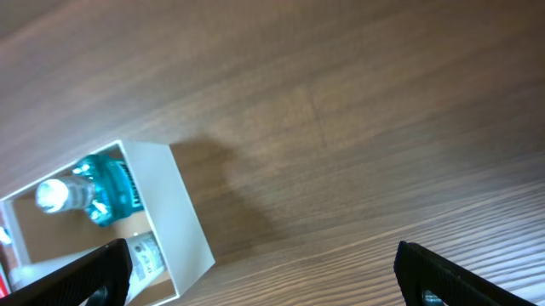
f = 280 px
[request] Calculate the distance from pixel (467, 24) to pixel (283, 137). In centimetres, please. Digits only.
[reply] 26.9
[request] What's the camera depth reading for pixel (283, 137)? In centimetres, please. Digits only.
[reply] 37.7
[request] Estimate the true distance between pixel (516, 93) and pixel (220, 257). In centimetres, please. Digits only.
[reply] 43.0
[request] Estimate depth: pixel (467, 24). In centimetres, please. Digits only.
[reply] 34.1
